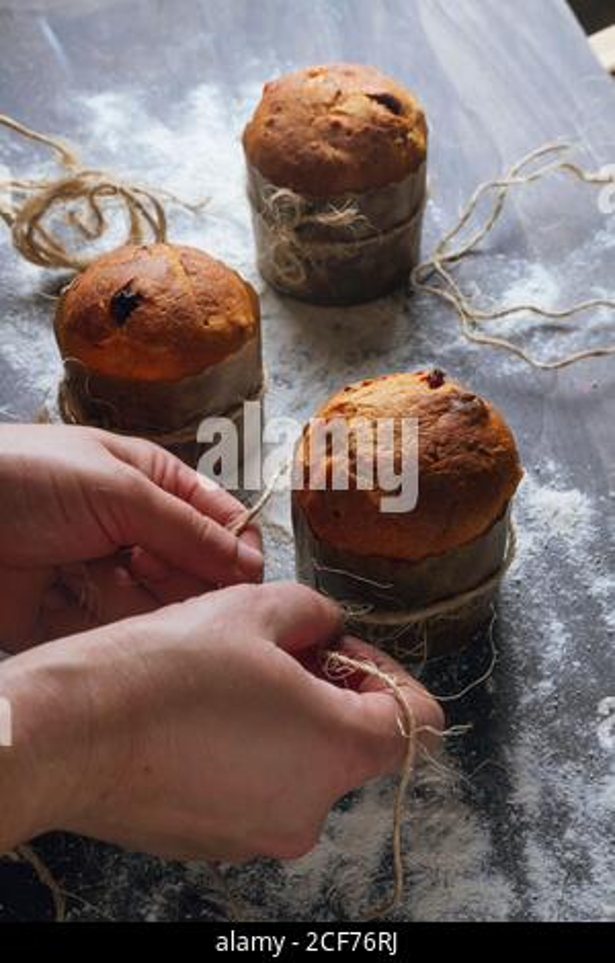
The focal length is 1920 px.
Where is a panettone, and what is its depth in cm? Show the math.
Pixel: (417, 533)
Edge pixels: (408, 646), (413, 373)
Size in the image = √((413 - 408)² + (646 - 373)²) = 273 px
Real size ≈ 10.5 cm
Depth = focal length · real size / size in the image = 1920 · 10.5 / 273 = 73.8 cm
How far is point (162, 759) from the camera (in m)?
0.650
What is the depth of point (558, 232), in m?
0.954
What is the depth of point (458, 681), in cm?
77.4
